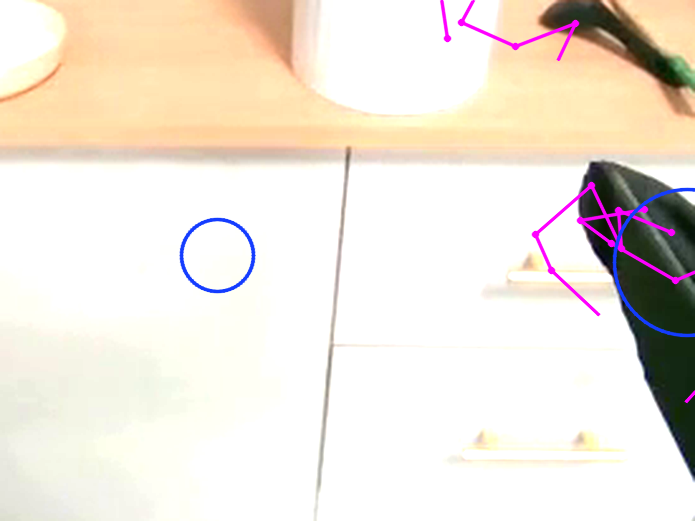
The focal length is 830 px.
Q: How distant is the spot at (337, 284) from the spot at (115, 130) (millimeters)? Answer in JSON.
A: {"value_mm": 213}
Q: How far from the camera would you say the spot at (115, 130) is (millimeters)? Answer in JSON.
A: {"value_mm": 510}
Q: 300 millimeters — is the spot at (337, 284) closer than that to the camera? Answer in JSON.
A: {"value": false}
